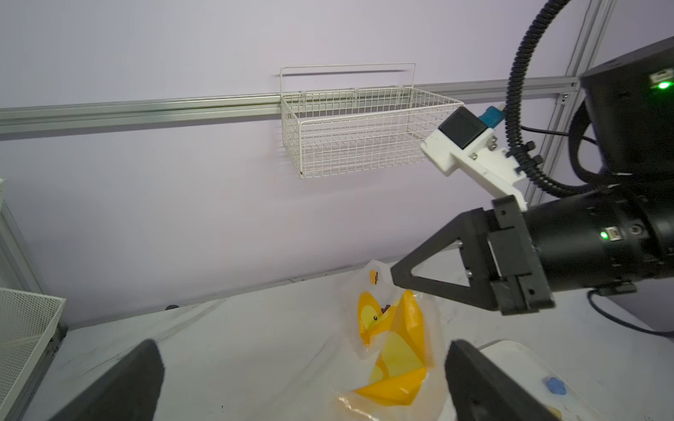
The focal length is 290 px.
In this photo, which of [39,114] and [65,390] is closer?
[39,114]

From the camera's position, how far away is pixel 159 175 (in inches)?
19.34

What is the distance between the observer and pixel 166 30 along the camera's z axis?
1.304 ft

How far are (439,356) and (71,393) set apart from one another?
0.573m

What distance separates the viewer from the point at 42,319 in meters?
0.334

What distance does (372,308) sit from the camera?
0.564 meters

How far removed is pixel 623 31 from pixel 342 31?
1.998ft

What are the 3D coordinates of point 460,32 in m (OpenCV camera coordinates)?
(0.236, -0.324, 0.566)

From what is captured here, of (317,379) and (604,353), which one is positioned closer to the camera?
(317,379)

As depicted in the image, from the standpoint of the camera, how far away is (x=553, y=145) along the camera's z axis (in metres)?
0.791

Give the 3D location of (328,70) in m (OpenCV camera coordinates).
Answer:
(-0.017, -0.237, 0.506)

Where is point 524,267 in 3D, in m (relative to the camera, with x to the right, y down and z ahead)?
(0.111, 0.031, 0.186)

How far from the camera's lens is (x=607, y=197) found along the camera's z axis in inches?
7.86

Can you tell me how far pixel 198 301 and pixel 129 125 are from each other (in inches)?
15.04

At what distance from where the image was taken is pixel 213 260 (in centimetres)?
60.7

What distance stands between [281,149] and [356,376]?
0.403 m

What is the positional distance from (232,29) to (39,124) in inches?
12.49

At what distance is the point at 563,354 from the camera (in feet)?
1.870

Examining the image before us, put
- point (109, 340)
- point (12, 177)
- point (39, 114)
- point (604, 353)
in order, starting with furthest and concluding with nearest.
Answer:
point (604, 353) → point (109, 340) → point (12, 177) → point (39, 114)

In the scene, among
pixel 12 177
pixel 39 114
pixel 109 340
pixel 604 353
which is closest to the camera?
pixel 39 114

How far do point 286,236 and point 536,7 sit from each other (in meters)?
0.678

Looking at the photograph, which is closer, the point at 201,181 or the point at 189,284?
the point at 201,181

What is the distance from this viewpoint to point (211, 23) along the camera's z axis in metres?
0.413
